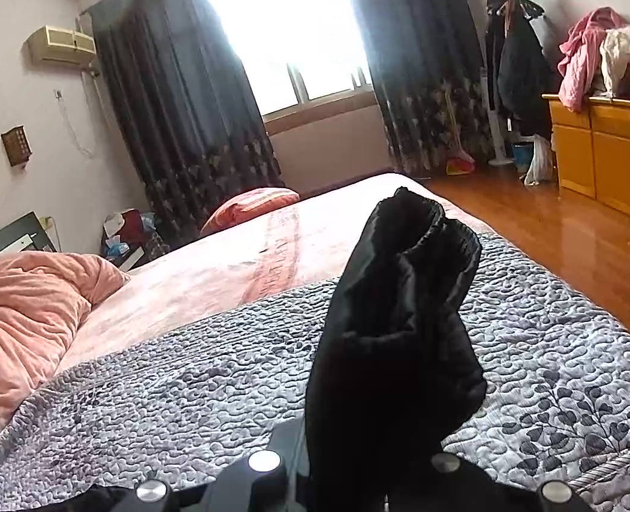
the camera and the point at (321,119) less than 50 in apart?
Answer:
no
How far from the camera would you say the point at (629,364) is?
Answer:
approximately 33.0 cm
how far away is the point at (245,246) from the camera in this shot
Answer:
approximately 131.2 cm
